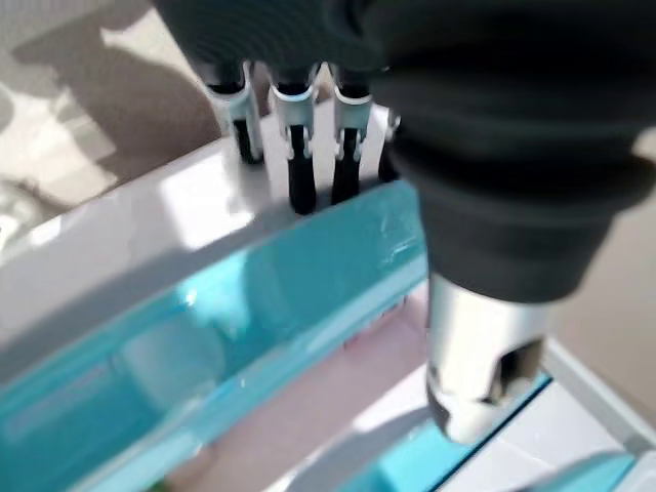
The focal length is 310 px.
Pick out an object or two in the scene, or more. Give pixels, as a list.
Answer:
- blue lip (255, 309)

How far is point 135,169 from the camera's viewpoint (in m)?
0.621

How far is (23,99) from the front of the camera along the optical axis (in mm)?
483

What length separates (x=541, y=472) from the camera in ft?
0.675

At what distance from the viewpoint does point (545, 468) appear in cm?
20.6

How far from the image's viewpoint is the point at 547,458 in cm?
20.9

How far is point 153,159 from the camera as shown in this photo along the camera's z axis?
62.4 centimetres

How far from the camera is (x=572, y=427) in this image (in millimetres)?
218

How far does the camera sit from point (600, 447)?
21.0 centimetres
